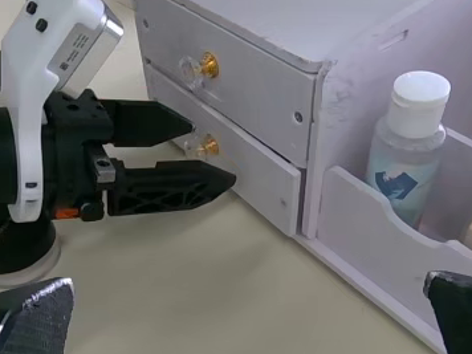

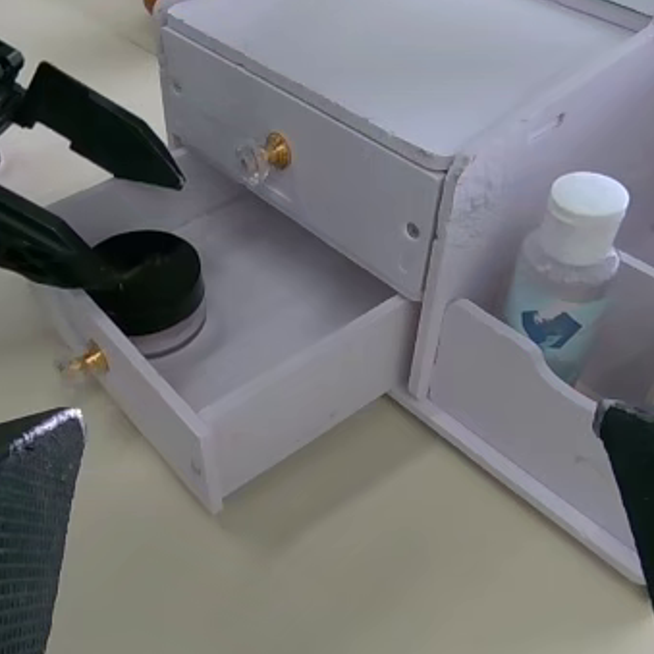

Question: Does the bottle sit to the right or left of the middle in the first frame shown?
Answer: right

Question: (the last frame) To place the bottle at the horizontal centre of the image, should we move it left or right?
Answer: left

